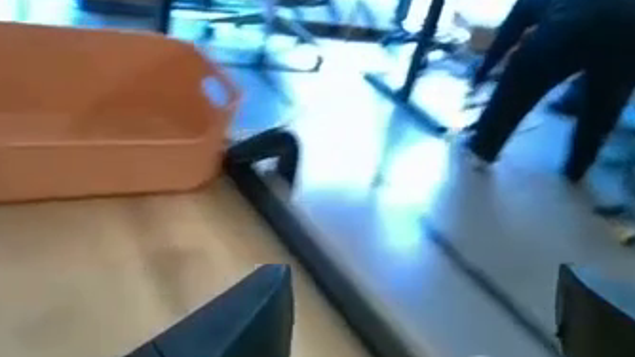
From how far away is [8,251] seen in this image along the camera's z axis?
1.250 ft

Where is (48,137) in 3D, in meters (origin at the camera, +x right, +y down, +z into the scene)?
(-0.210, -0.032, 0.507)

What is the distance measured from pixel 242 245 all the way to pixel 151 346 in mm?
366

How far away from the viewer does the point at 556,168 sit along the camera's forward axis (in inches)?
125.27

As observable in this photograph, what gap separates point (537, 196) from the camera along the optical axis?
9.194ft

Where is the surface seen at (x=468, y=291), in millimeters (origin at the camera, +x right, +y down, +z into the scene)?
(502, 373, 2003)

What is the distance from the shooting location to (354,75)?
3.66m

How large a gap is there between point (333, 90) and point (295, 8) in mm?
571

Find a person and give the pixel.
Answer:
[571, 48]

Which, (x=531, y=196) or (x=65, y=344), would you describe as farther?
(x=531, y=196)

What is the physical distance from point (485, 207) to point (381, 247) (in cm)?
69.6

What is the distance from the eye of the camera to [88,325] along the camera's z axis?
0.34m

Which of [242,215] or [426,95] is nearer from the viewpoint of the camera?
[242,215]

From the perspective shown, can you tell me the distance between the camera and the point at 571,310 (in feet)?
0.31

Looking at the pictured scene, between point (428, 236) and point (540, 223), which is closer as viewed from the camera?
point (428, 236)

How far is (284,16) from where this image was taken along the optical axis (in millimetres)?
3573

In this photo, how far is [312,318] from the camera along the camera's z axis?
39.0cm

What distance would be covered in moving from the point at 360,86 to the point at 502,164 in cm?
96.2
